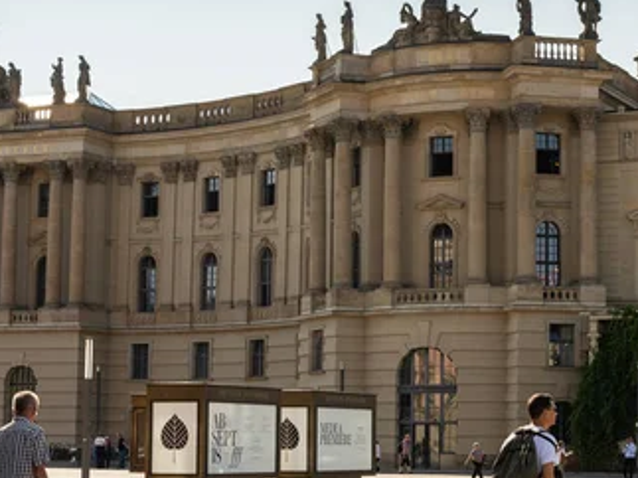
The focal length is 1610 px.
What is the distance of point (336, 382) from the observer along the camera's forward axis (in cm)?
6734

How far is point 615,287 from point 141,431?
3484 cm

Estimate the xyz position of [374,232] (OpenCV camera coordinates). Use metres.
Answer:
(2.33, -0.29, 68.06)

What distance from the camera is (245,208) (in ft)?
257

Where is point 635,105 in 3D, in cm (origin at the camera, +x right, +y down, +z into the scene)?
(1430, -605, 7256)

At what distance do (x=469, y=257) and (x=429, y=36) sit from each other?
10225 millimetres

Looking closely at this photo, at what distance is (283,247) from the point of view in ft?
250

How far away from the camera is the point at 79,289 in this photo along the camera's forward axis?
80.1 m

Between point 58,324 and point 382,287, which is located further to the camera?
point 58,324

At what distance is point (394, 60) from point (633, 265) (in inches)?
523

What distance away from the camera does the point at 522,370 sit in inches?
2524

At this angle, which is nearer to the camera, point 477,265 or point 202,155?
point 477,265

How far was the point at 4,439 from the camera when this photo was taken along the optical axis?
15049 millimetres

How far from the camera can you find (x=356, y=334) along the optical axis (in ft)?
222

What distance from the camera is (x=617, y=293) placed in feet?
219

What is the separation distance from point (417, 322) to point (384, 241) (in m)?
3.82

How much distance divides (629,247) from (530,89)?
7854 millimetres

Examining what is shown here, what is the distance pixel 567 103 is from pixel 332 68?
35.6 ft

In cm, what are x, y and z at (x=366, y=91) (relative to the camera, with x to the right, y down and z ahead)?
(202, -625, 6871)

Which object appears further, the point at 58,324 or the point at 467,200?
the point at 58,324

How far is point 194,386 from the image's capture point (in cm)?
2519
